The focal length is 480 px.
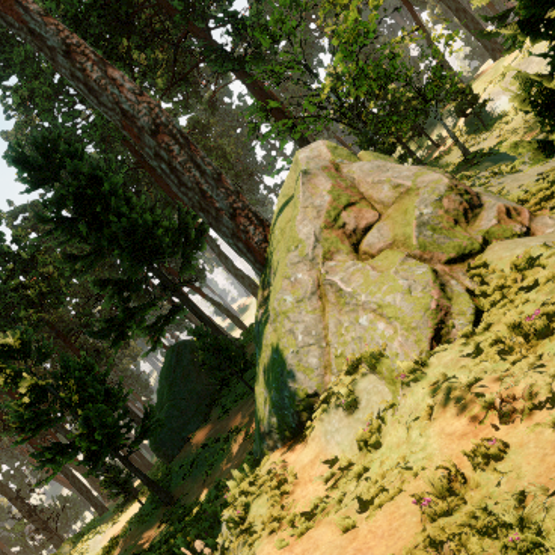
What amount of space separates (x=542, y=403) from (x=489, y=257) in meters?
4.24

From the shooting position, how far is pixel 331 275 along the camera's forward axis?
34.3 feet

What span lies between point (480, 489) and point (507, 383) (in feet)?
5.20

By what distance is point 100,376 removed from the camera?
55.6 ft

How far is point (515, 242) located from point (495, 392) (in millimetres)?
4057

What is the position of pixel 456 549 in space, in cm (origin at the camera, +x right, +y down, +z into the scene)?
(160, 245, 413)

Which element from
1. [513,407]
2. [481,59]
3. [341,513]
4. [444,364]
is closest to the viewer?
[513,407]

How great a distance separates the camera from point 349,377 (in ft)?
29.0

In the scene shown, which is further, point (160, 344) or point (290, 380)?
point (160, 344)

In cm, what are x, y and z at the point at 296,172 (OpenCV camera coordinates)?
(44, -270, 1380)

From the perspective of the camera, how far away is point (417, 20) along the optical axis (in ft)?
151

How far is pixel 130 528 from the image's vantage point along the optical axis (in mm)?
16874

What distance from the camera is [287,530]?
23.4 ft

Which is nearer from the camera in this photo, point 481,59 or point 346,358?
point 346,358

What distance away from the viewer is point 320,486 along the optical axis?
24.8ft

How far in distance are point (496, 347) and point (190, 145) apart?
1231 cm

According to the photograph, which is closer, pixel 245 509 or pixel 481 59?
pixel 245 509

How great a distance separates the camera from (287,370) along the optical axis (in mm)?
10223

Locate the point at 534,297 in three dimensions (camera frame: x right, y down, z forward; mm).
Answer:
(3826, 384, 7634)

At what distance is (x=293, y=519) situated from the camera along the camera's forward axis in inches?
286

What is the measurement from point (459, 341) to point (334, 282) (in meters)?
3.18

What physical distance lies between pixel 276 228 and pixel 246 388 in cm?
792

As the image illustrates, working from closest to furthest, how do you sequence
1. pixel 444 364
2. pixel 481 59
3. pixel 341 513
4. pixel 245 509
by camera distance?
pixel 341 513, pixel 444 364, pixel 245 509, pixel 481 59
